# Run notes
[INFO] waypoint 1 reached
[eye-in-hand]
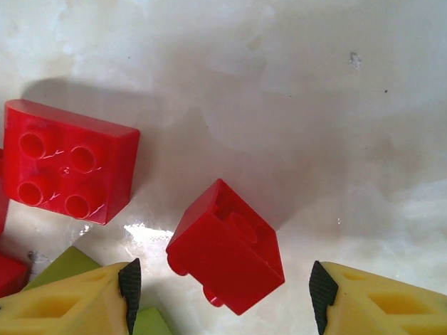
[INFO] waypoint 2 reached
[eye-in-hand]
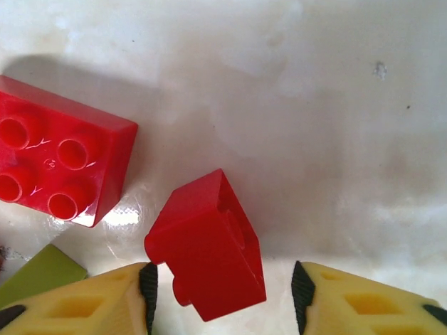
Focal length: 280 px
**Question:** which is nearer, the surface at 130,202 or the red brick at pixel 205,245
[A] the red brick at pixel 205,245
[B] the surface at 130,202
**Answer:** A

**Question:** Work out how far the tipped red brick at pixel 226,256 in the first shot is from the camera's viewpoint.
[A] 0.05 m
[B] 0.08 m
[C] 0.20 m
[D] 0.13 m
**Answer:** B

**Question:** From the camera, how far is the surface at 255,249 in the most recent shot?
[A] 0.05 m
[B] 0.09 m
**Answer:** B

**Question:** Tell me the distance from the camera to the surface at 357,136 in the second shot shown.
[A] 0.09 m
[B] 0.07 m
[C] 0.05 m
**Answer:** A

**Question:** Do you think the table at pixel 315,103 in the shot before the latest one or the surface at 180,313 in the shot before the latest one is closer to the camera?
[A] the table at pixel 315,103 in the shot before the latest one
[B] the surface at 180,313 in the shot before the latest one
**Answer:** A

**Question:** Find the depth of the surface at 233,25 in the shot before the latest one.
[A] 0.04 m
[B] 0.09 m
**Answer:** B

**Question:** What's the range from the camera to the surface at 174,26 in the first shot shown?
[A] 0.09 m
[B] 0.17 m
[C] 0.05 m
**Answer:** A

